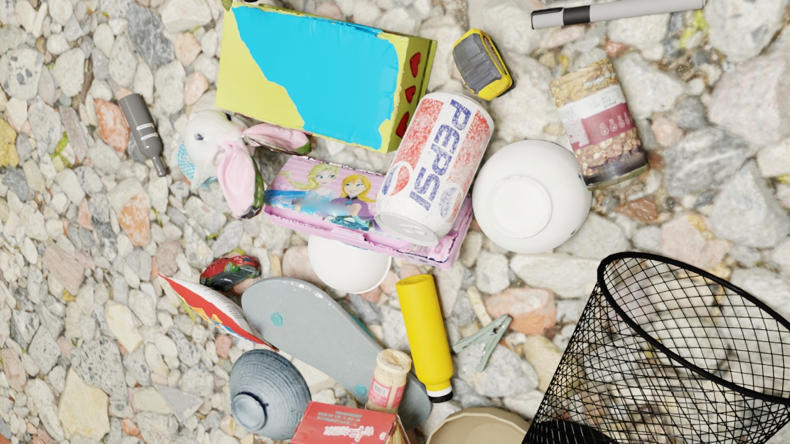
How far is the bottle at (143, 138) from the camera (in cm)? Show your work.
Edges: (127, 95), (163, 177)
Real span ≈ 12.0 cm
Apparent span = sqrt((163 - 127)^2 + (177 - 95)^2) = 90 px
Focal length ≈ 640 px
Distance = focal length * real span / apparent span = 640 * 12.0 / 90 = 85.3 cm
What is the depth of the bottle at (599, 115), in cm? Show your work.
Edges: (579, 68), (621, 181)
Real span ≈ 10.9 cm
Apparent span = sqrt((621 - 579)^2 + (181 - 68)^2) = 121 px
Distance = focal length * real span / apparent span = 640 * 10.9 / 121 = 57.7 cm
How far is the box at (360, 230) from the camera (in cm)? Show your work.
Edges: (269, 185), (464, 236)
Real span ≈ 22.1 cm
Apparent span = sqrt((464 - 269)^2 + (236 - 185)^2) = 202 px
Distance = focal length * real span / apparent span = 640 * 22.1 / 202 = 70.0 cm
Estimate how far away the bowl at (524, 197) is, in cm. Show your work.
Edges: (472, 196), (591, 196)
Real span ≈ 11.6 cm
Apparent span = 591 - 472 = 119 px
Distance = focal length * real span / apparent span = 640 * 11.6 / 119 = 62.4 cm
